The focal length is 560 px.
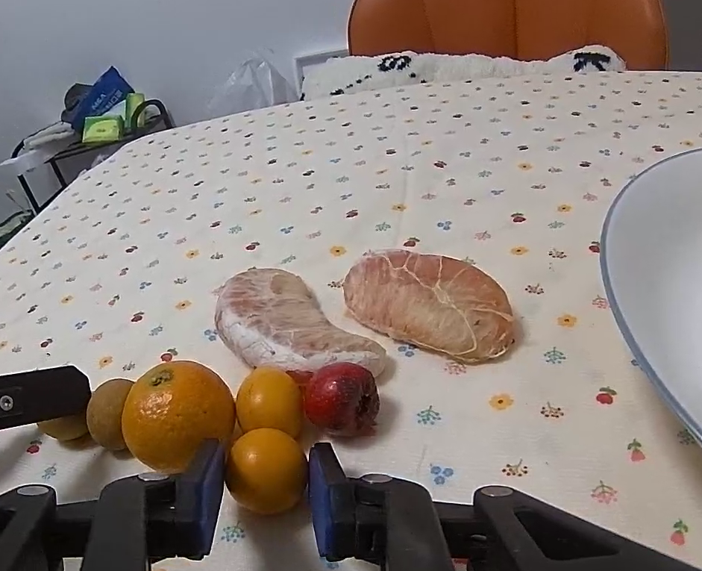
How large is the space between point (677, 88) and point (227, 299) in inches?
15.54

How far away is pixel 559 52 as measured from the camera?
676 millimetres

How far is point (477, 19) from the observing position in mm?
732

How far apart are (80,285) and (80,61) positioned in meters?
1.851

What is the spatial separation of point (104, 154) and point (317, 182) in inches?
64.37

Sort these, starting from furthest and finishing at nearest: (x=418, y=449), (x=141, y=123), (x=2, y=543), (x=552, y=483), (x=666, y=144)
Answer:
1. (x=141, y=123)
2. (x=666, y=144)
3. (x=418, y=449)
4. (x=552, y=483)
5. (x=2, y=543)

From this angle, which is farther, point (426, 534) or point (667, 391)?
point (667, 391)

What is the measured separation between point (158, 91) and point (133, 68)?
12.8 cm

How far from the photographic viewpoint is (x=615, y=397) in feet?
0.553

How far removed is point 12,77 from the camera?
5.945 ft

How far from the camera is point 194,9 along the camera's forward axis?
5.239 feet

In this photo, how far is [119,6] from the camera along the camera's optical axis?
160.9cm

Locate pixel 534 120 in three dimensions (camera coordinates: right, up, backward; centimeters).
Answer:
(12.9, 11.4, -36.1)

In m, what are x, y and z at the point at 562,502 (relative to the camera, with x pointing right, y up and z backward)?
(0.062, -0.060, -0.143)

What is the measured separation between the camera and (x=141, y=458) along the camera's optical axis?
0.552ft

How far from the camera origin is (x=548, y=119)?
1.183 ft

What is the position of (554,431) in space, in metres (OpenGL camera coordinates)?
(0.066, -0.045, -0.164)

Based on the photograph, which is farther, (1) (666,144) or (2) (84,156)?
(2) (84,156)

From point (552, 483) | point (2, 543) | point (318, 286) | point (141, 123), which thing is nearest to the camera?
point (2, 543)

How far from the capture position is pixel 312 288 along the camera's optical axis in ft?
0.829

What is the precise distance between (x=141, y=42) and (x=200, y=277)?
1.752 meters

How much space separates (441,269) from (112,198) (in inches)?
12.25

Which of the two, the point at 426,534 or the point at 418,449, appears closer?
the point at 426,534
